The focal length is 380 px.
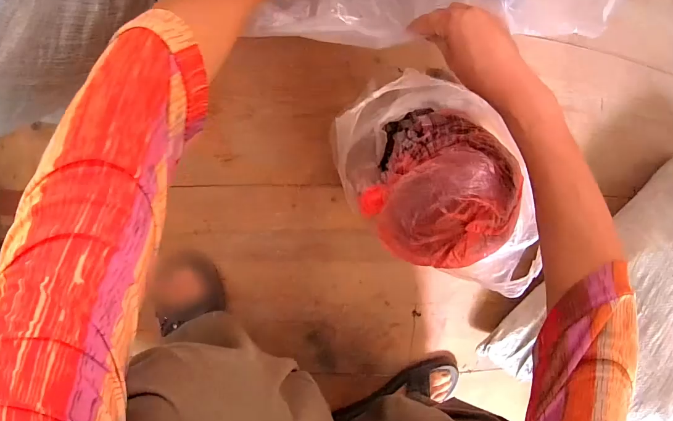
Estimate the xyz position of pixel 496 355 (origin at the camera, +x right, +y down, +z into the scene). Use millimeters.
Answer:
(253, 212, 510)

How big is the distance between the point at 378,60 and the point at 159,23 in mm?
307

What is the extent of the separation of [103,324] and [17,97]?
22.4 cm

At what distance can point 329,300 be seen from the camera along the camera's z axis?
547 millimetres

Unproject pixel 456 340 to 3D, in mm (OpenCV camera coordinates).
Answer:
(205, 205, 575)

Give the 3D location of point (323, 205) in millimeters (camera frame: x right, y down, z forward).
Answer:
(-17, -7, 504)

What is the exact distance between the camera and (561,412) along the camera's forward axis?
0.638 feet

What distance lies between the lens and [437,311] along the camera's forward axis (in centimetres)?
55.3

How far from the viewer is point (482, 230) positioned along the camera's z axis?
1.015ft

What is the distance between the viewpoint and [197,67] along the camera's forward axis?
20.6 cm

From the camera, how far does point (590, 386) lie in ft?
0.636

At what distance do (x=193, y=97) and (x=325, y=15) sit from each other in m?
0.201

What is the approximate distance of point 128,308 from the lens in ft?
0.511

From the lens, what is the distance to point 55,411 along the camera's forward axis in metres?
0.099

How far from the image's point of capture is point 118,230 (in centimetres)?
15.2

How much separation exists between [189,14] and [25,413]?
0.908 feet

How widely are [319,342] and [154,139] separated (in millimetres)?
464
